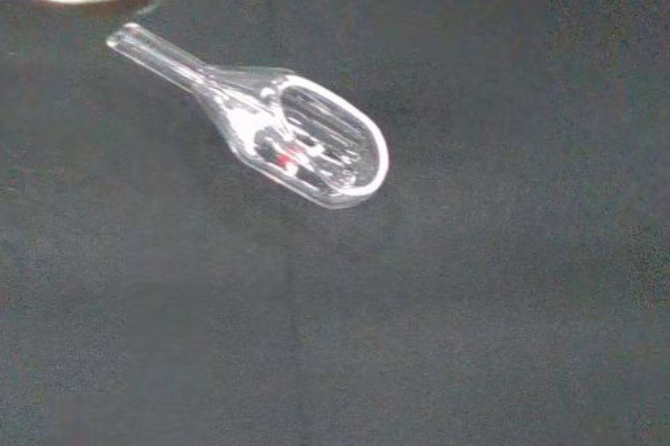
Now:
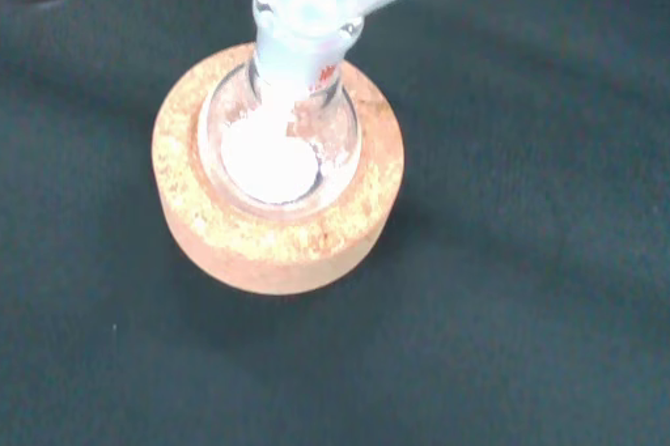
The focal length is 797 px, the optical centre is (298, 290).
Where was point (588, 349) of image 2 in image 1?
out of view
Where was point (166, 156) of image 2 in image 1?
out of view
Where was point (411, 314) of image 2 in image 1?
out of view
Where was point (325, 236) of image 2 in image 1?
out of view
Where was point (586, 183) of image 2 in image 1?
out of view
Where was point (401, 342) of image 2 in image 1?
out of view
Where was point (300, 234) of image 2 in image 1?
out of view
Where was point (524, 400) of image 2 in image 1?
out of view
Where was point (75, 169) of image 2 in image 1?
out of view
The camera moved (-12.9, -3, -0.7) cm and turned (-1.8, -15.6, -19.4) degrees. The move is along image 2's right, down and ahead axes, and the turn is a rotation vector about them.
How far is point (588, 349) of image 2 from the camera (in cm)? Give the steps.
Same point in image 1: out of view, so can't triangulate
Depth ≈ 26.6 cm
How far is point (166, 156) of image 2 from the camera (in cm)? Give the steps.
Same point in image 1: out of view, so can't triangulate
Depth ≈ 24.5 cm
